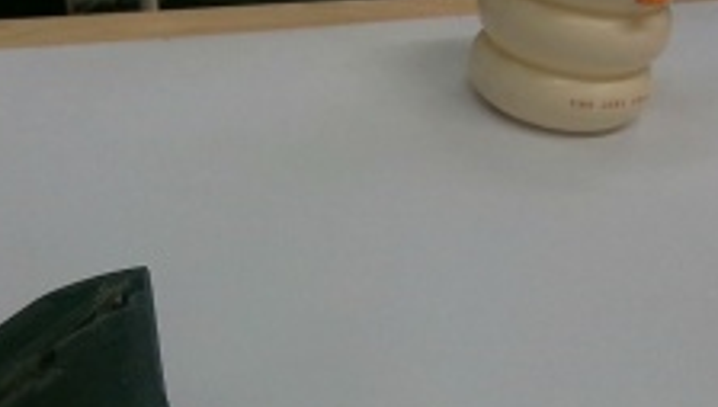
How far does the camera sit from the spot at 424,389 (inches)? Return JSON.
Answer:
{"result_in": 8.6}
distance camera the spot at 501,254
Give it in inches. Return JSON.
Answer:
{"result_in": 10.9}
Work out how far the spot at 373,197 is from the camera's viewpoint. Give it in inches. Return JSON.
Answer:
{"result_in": 12.1}
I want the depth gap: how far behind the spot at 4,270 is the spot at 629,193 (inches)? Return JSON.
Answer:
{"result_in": 2.6}
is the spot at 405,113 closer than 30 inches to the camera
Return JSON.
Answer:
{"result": true}
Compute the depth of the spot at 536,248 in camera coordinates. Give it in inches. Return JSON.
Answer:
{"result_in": 11.1}
